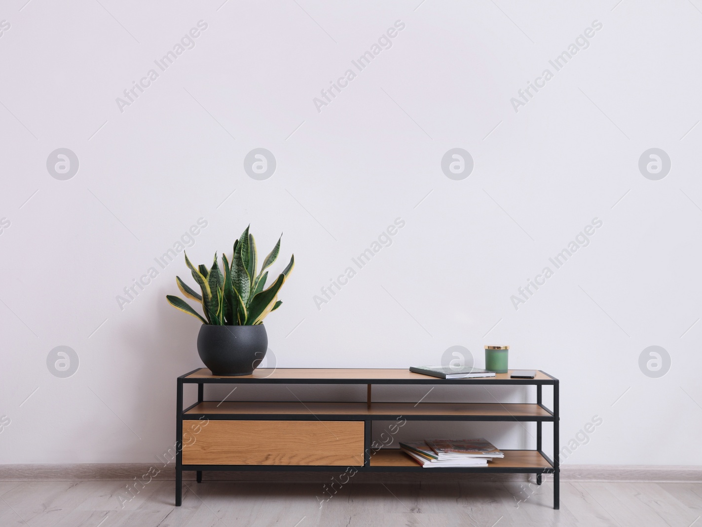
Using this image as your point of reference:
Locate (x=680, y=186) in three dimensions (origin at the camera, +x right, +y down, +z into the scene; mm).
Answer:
(1406, -329, 2234)

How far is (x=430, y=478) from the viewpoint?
2190 millimetres

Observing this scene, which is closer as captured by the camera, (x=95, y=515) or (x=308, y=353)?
(x=95, y=515)

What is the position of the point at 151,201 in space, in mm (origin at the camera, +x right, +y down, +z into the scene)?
(-851, -263, 2266)

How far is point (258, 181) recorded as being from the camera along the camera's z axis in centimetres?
227

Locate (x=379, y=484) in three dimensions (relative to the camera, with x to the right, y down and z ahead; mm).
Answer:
(115, 900, 2149)

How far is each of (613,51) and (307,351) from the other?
6.07ft

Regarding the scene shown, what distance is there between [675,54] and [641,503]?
72.7 inches

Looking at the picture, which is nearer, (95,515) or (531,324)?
(95,515)

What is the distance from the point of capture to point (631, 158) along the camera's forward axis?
2241 millimetres

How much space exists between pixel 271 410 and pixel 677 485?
1.67 m

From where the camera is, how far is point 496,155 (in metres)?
2.26

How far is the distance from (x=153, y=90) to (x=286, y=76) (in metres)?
0.58

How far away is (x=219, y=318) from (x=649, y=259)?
5.85 ft

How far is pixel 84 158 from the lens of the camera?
2282mm

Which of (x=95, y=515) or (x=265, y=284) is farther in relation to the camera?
(x=265, y=284)

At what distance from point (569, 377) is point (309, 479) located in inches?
45.8

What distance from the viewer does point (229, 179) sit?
227 centimetres

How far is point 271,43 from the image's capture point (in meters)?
2.30

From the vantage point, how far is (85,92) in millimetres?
2302

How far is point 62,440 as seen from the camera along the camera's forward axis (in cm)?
222
